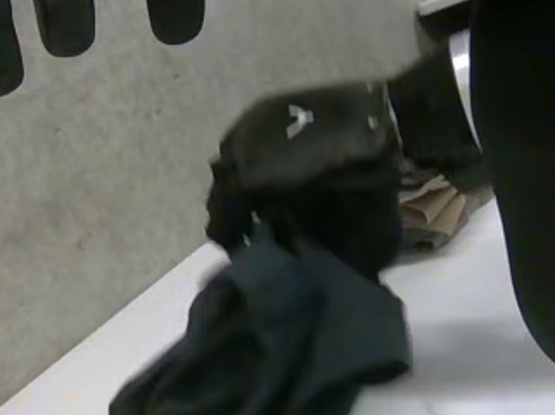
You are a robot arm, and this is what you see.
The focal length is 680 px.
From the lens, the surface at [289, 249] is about 415 millimeters away.
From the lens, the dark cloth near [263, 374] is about 393 millimeters away.
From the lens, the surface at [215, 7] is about 1153 millimeters away.
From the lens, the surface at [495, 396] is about 446 millimeters away.
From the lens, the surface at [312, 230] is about 417 millimeters away.
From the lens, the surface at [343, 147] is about 399 millimeters away.
